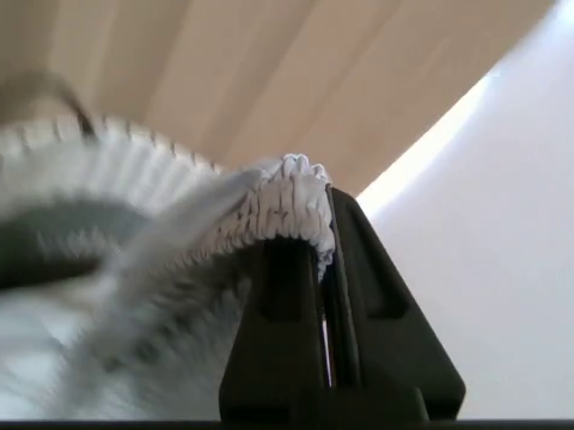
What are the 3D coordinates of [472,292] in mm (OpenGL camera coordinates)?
(402, -167, -833)

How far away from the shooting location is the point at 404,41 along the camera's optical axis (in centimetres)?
64.7

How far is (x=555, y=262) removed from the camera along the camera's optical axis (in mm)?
741

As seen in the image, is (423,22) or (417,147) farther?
(417,147)

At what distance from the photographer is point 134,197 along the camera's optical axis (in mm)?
651

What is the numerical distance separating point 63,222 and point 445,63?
2.344 feet

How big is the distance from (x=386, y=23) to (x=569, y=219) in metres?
0.501

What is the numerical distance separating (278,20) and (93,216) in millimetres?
439

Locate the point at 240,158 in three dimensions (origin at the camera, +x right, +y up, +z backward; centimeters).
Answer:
(-9.3, 11.5, -78.5)

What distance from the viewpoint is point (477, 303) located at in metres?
0.827

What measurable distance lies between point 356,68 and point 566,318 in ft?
2.011

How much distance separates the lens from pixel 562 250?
0.733 metres

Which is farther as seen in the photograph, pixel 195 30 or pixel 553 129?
pixel 553 129

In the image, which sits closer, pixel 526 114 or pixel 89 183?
pixel 89 183

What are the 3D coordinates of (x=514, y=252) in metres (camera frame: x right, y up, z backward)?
(0.463, -0.076, -0.780)

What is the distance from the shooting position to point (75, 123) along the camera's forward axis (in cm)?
49.8

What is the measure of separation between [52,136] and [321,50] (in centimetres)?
42.1

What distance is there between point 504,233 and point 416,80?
0.357 metres

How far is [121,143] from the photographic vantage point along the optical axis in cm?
56.5

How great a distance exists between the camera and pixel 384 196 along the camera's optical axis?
93.3cm

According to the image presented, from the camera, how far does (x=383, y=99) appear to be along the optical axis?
73.4cm
